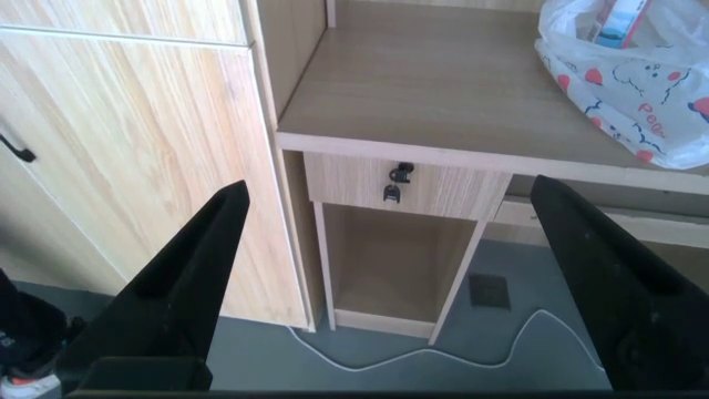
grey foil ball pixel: not in this picture
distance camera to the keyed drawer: 50 cm
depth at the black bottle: no black bottle in view
